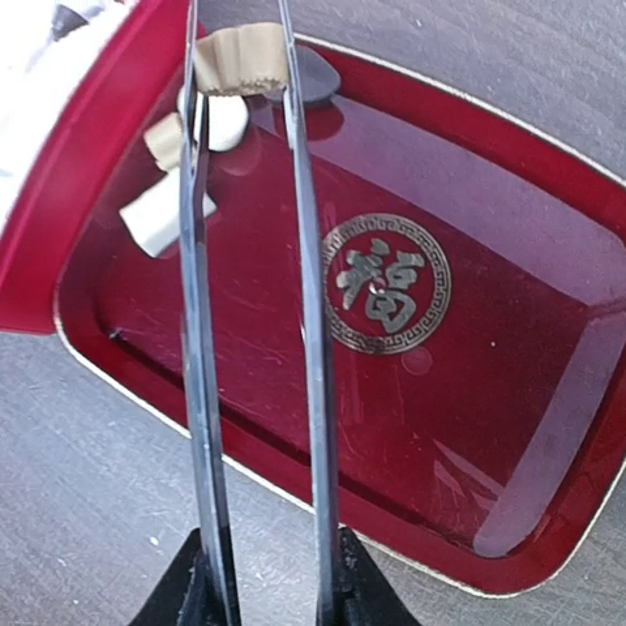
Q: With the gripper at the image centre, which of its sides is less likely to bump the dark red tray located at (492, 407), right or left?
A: Left
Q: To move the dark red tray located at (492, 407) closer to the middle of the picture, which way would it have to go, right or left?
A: Left
